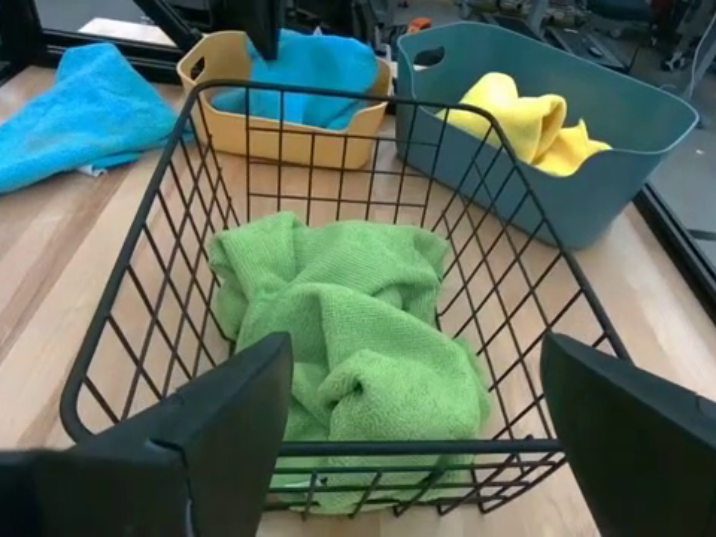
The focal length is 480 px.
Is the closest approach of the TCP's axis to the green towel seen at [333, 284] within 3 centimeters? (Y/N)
N
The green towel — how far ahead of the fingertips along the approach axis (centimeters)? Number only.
15.7
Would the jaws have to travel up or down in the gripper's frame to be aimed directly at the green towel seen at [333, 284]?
down
